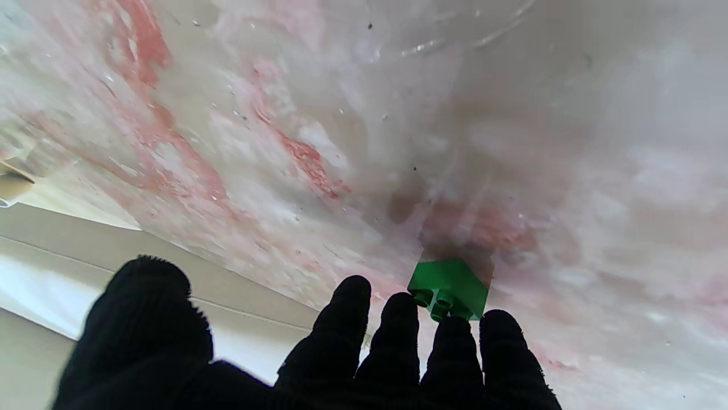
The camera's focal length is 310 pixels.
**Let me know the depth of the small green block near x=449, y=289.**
14.2 cm.

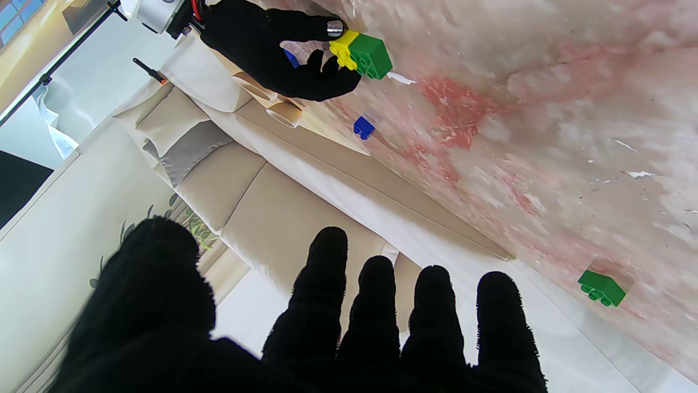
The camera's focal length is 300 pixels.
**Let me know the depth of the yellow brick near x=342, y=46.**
28.6 cm.

